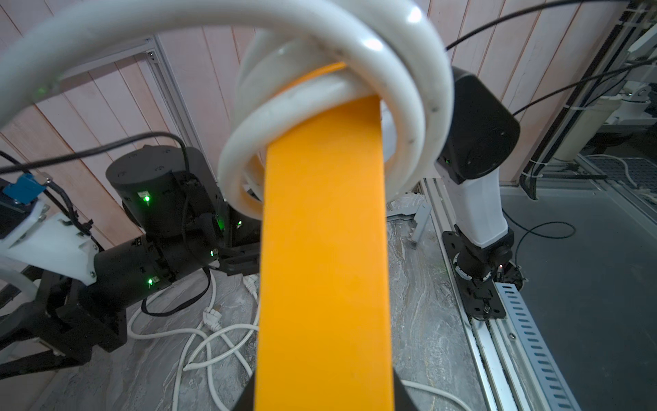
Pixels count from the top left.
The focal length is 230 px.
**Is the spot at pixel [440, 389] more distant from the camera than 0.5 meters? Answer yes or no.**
no

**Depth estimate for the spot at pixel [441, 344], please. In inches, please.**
Roughly 16 inches.

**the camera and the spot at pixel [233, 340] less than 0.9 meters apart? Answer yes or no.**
yes

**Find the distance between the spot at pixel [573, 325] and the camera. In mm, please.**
419 millimeters.

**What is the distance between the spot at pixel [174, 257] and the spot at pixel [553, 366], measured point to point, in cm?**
Straight line: 58 centimeters.

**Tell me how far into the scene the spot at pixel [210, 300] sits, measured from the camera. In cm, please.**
48 centimeters, roughly.

